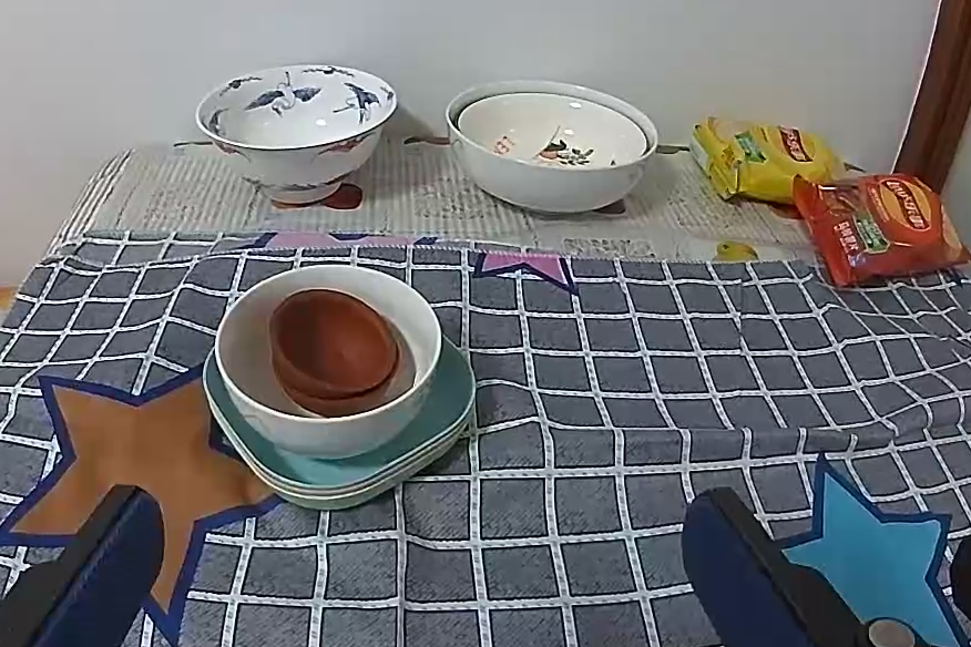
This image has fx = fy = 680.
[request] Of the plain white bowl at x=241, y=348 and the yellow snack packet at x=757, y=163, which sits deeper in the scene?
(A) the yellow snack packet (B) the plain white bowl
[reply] (A) the yellow snack packet
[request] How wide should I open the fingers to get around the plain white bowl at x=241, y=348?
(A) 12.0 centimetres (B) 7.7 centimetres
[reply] (A) 12.0 centimetres
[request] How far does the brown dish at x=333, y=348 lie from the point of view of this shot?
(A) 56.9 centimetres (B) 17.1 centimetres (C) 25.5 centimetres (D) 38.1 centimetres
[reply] (D) 38.1 centimetres
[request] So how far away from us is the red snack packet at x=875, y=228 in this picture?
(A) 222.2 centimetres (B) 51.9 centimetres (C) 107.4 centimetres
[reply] (B) 51.9 centimetres
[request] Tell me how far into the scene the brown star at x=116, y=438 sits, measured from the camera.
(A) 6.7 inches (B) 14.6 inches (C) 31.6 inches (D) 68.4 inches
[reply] (B) 14.6 inches
